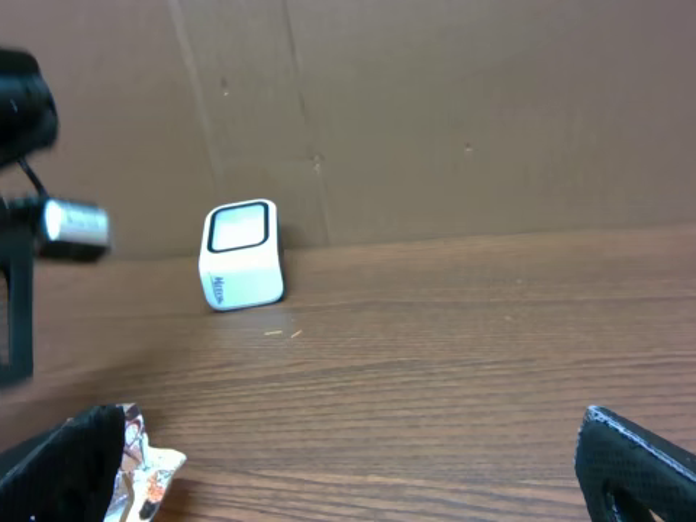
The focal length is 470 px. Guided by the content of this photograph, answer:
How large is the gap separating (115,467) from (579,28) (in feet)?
1.893

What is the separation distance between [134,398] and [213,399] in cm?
7.9

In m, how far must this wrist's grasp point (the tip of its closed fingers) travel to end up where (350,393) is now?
0.299

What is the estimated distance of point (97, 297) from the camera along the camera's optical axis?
2.054 ft

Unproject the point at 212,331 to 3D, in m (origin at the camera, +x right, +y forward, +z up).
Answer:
(-0.146, 0.506, -0.076)

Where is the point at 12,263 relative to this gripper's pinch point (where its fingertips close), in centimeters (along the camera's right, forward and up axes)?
(-17.8, 15.3, 3.3)

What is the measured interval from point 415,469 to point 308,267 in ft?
1.142

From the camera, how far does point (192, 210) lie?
684 millimetres

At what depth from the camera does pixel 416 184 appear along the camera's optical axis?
606 millimetres

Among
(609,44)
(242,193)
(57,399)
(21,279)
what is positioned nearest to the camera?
(21,279)

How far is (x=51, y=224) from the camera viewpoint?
0.994 ft

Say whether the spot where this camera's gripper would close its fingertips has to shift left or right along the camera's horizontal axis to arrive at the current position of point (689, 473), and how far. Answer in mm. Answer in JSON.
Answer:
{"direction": "right", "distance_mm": 49}

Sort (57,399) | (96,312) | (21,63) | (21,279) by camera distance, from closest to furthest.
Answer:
(21,279) < (21,63) < (57,399) < (96,312)

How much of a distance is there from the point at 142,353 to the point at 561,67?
1.793 feet

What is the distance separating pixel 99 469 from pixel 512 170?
569mm

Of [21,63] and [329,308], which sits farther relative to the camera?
[329,308]

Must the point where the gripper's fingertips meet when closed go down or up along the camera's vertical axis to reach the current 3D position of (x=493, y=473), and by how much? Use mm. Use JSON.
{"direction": "down", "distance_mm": 100}

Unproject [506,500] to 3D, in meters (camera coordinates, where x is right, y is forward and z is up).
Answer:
(0.094, 0.279, -0.143)

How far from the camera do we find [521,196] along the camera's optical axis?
58.9 centimetres

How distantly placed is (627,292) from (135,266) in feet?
2.119

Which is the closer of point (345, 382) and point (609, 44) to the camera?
point (345, 382)

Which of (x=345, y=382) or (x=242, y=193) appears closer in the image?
(x=345, y=382)

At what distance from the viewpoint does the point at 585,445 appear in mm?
92

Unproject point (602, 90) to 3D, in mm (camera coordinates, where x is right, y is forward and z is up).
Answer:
(283, 520, 190)

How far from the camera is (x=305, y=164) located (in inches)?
24.43

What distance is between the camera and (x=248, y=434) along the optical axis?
1.177ft

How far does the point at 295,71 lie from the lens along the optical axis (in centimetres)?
57.0
